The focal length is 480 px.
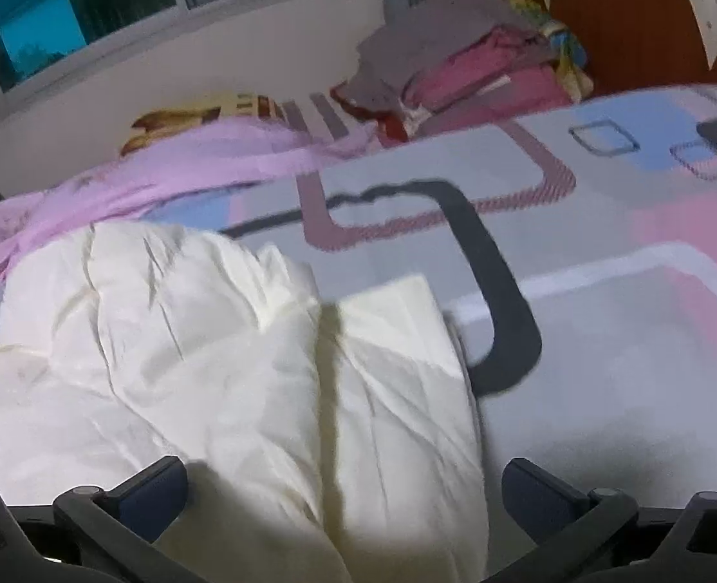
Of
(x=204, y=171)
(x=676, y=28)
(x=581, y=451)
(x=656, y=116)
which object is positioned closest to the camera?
(x=581, y=451)

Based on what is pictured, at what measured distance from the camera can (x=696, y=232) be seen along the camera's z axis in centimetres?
31.6

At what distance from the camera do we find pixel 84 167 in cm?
158.9

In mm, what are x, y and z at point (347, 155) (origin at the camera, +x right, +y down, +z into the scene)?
(-15, -208, 716)

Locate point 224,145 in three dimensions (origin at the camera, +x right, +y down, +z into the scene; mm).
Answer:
(-207, -233, 715)

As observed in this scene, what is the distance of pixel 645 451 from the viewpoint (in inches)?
8.06

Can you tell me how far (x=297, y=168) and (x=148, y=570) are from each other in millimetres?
617

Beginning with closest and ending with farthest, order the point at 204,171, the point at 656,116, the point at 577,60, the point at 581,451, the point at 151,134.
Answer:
the point at 581,451 < the point at 656,116 < the point at 204,171 < the point at 577,60 < the point at 151,134

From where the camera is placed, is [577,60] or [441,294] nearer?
[441,294]

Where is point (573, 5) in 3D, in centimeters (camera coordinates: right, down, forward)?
(61.5, -84.1, 110.9)

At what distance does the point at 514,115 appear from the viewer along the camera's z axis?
41.43 inches

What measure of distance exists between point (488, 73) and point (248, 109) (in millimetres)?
687

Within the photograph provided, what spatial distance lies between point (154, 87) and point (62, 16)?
0.50 m

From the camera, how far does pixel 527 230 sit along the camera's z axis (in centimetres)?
35.4

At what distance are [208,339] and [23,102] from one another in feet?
6.24

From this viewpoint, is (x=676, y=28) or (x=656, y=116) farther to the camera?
(x=676, y=28)

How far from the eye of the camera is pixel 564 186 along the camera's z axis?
0.39m

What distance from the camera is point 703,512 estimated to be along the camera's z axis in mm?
65

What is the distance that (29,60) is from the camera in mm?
1357

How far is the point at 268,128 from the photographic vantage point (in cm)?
77.9

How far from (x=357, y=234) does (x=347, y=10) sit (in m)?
1.49

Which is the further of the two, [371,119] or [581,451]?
[371,119]

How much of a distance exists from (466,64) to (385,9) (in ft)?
2.19
